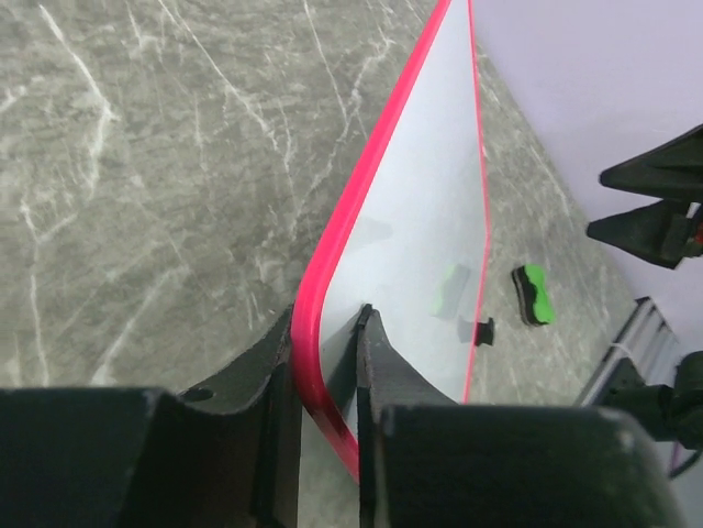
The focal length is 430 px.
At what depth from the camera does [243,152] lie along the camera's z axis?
369 millimetres

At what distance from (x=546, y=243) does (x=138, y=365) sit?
0.535 meters

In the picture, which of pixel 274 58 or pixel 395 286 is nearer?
pixel 395 286

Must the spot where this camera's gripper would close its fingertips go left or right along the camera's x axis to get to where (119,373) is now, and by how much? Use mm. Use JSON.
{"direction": "left", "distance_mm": 134}

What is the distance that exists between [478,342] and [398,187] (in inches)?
12.04

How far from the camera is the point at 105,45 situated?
1.093ft

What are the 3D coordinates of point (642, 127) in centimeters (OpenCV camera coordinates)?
(44.9, -21.5, 65.3)

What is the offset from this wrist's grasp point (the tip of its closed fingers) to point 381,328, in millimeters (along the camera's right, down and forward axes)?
(15, 0, -28)

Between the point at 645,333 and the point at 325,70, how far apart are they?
0.617 meters

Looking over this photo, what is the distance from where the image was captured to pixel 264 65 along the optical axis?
421mm

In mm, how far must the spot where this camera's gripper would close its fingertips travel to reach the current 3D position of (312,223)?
241

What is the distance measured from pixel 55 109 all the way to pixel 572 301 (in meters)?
0.607

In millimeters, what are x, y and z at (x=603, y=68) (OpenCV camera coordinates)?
(395, -308, 661)

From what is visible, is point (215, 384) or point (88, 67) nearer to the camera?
point (215, 384)

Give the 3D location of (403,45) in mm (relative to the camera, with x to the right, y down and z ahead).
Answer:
(73, -302, 583)

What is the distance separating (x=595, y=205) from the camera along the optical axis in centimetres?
71.7

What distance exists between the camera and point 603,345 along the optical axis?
588mm

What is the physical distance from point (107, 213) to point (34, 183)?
44 mm

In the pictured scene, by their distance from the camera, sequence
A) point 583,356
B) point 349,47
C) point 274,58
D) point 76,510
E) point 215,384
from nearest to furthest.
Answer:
point 76,510 < point 215,384 < point 274,58 < point 349,47 < point 583,356

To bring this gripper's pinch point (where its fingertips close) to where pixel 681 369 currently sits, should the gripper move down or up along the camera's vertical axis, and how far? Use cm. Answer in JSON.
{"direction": "down", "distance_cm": 9.3}

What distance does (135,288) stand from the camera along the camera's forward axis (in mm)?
281

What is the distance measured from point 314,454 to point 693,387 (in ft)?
1.299

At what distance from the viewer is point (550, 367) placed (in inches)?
19.71

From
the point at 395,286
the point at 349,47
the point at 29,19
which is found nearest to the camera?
the point at 395,286

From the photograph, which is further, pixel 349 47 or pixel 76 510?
pixel 349 47

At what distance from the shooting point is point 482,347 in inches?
17.62

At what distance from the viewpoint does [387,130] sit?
6.05 inches
